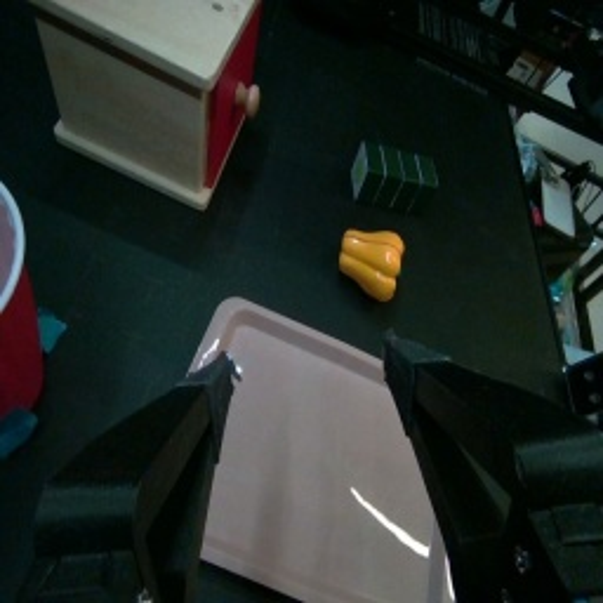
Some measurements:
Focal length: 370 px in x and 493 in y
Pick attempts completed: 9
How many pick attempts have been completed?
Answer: 9 pick attempts have been completed.
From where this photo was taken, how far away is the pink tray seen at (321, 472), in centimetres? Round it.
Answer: 27 cm
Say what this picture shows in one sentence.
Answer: A robot gripper's view of a dark table with a pale pink tray, a yellow-orange toy pepper, a green block and a wooden box with a red side.
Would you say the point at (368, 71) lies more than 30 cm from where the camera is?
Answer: yes
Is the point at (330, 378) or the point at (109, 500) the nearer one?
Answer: the point at (109, 500)
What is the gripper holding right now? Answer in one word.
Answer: Nothing
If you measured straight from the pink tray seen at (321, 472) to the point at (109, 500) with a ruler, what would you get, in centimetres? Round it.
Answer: 22 cm
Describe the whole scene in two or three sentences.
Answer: A dark tabletop holds a pale pink tray, a yellow-orange toy pepper, a small green block with light lines, and a wooden box with a red side and a round knob. Part of a red container with a pale rim shows at the left edge, and two black gripper fingers reach in from the bottom. Some cluttered items are visible beyond the table on the right.
